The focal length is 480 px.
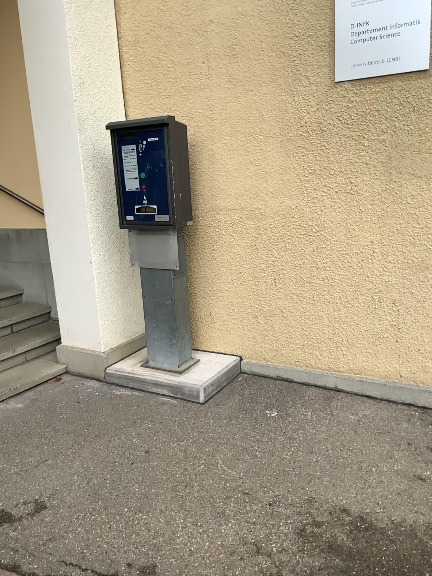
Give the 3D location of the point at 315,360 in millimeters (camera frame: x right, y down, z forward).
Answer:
(674, 528, 3223)

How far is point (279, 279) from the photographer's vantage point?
321 cm

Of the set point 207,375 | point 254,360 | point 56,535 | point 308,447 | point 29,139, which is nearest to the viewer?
point 56,535

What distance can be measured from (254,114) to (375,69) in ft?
2.50

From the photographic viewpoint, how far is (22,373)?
3492 mm

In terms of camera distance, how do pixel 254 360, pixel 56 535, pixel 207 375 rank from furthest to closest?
1. pixel 254 360
2. pixel 207 375
3. pixel 56 535

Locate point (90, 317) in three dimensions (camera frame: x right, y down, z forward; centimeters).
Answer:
(-89, 25, 339)

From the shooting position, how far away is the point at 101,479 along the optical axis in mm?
2363

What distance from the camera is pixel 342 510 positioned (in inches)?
82.4

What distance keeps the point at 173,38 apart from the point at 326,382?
2512 millimetres

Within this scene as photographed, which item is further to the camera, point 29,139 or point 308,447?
point 29,139

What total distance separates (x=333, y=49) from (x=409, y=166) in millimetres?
801

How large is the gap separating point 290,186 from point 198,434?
5.29 ft

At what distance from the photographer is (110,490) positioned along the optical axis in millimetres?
2277

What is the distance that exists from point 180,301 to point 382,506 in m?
1.90

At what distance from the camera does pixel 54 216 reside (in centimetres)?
340

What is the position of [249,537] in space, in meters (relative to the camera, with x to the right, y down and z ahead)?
(0.14, 1.05, 1.96)

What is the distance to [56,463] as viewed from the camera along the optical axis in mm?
2506

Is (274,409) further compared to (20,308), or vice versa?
(20,308)

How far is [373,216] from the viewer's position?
284cm

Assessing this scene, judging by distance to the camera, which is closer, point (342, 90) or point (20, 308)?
point (342, 90)

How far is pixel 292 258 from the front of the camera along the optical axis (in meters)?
3.14

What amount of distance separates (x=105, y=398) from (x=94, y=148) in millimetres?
1661
